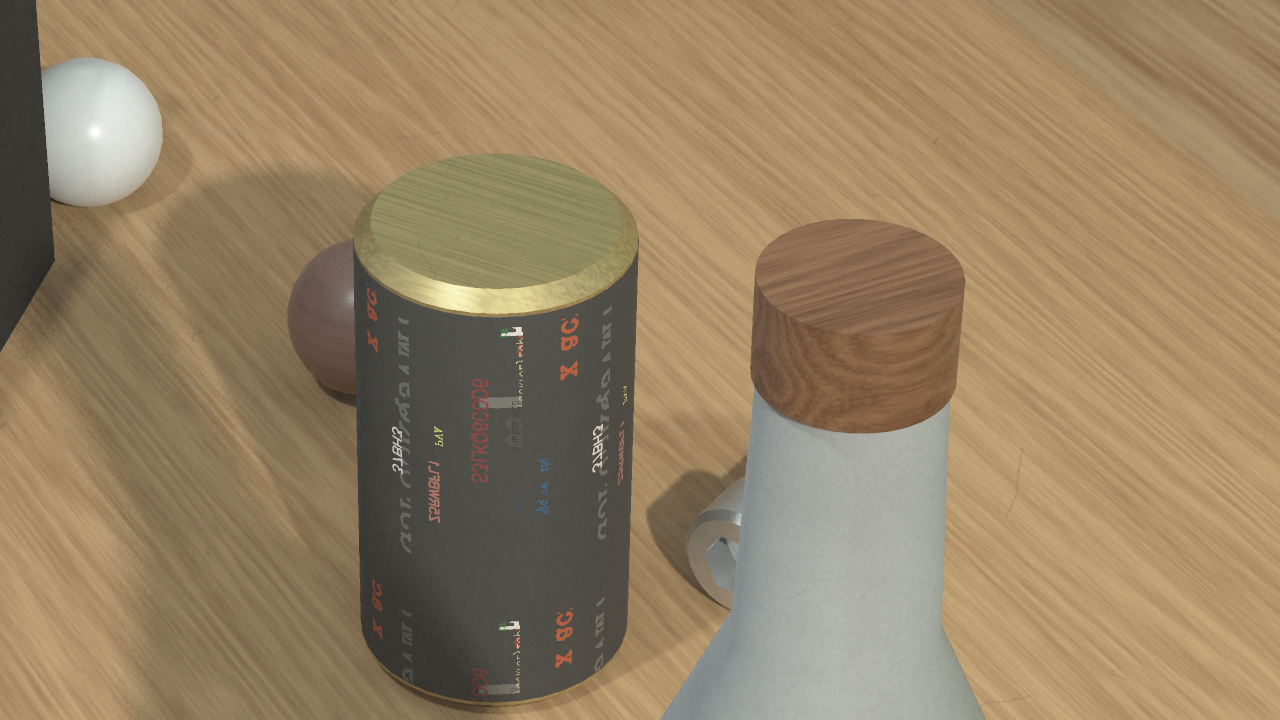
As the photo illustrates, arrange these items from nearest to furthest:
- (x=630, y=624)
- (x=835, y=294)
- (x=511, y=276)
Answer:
(x=835, y=294) → (x=511, y=276) → (x=630, y=624)

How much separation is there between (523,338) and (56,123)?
0.266 meters

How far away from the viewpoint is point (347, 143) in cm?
115.0

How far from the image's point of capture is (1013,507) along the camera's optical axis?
1.010 metres

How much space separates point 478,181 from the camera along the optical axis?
90.5 cm

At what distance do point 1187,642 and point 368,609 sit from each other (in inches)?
8.05

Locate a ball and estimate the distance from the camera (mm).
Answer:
(98, 131), 1090 mm

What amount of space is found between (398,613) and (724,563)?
9.0 centimetres

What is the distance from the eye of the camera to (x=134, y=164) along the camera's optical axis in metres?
1.099

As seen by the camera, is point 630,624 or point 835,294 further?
point 630,624

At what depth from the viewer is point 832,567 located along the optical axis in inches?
22.14

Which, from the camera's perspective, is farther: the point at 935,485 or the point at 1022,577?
the point at 1022,577

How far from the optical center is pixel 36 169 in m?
1.067

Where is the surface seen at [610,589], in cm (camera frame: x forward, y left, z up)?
(93.3, 0.7, -5.5)

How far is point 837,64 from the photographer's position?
3.922 ft

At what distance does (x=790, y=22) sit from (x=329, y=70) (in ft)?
0.482

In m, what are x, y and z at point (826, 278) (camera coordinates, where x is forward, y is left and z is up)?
(0.550, -0.027, 0.012)

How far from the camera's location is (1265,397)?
41.49 inches
